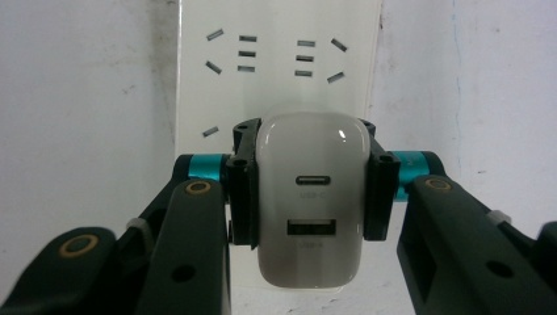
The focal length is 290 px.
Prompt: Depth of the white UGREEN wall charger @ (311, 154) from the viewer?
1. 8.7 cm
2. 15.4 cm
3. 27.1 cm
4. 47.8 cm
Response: 1.

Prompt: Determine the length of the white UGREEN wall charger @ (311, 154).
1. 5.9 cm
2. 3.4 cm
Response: 1.

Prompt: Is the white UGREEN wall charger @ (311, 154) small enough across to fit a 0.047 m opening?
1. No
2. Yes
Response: 2.

